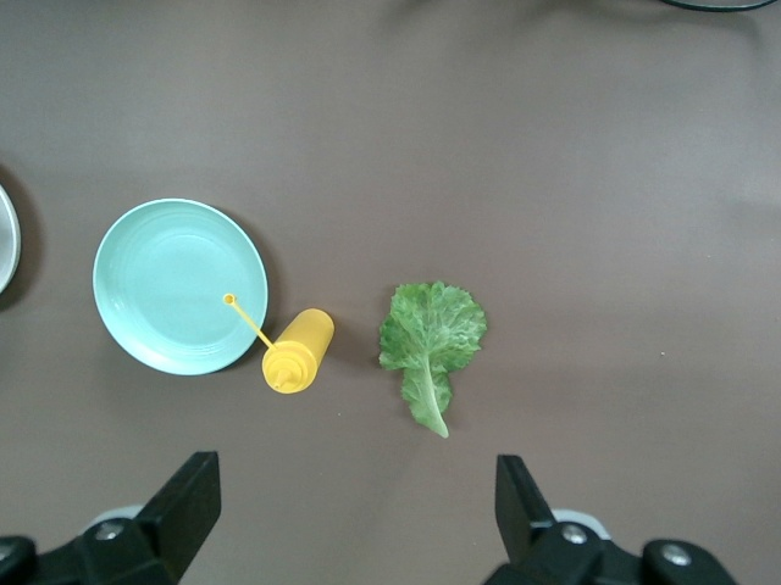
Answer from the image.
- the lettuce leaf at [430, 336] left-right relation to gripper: Right.
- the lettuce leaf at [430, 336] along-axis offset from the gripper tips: 35.7 centimeters.
